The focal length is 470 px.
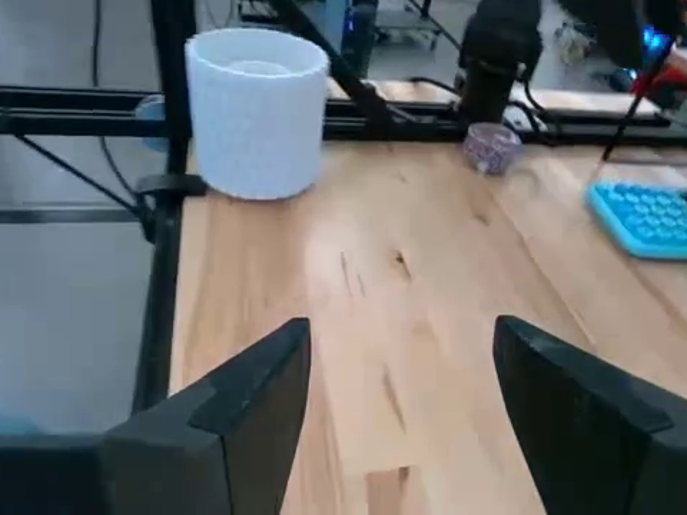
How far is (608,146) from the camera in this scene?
23.99 inches

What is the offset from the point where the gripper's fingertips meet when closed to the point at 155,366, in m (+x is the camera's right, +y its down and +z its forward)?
(-0.135, 0.051, 0.191)

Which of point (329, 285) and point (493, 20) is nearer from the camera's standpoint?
point (329, 285)

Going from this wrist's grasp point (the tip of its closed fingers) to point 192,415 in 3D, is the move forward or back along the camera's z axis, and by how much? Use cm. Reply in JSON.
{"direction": "back", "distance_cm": 4.7}

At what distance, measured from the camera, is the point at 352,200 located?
0.459 metres

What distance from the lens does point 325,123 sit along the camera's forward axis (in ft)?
1.750

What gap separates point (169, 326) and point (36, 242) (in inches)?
57.08

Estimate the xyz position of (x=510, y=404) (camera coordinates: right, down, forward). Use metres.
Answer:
(0.035, 0.030, 0.095)

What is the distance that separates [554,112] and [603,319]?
0.388m

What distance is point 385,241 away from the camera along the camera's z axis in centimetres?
41.9

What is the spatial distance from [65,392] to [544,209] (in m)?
1.162

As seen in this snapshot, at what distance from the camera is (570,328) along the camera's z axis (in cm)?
36.5

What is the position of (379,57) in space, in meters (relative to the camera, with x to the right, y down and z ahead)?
(0.236, -1.273, 2.954)

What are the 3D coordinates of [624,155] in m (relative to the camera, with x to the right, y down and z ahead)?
(0.388, -0.141, 0.618)

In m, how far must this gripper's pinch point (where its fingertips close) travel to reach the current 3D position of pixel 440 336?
0.244

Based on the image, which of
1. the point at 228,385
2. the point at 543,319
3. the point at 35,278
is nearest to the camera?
the point at 228,385

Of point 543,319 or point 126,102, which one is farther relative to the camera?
point 126,102

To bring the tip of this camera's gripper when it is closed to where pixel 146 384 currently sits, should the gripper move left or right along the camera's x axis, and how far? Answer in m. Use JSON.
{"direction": "left", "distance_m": 0.136}

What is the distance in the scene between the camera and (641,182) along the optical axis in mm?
565

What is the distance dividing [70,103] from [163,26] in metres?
0.151

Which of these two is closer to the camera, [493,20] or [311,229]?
[311,229]

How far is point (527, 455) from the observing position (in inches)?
3.49

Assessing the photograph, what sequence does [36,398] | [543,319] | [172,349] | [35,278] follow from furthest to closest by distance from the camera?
[35,278] > [36,398] > [543,319] > [172,349]

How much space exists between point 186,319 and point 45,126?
0.297 m

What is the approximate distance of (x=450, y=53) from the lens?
323.2 centimetres

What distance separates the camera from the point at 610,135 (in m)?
0.625

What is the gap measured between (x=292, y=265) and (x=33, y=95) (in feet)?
1.139
